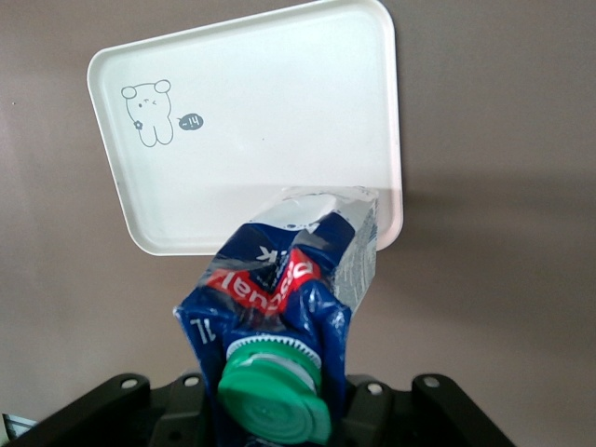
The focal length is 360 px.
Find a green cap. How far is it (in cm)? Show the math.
Location: (270, 386)
Edges: (218, 392), (318, 392)
Size in pixels = 318 − 218 = 100 px
Real size ≈ 2.7 cm
Distance = focal length × real size ÷ size in pixels = 360 × 2.7 ÷ 100 = 9.7 cm
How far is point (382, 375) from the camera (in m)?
0.404
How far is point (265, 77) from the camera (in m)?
0.332
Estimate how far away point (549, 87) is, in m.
0.278
